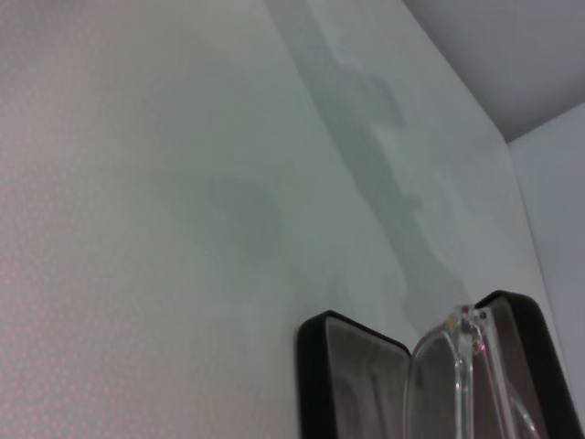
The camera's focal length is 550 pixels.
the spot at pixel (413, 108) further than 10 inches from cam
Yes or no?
yes

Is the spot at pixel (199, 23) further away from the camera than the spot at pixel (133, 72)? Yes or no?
yes

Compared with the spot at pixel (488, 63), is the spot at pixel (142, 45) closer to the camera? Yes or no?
yes

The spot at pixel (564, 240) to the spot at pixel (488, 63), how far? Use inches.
7.4 inches

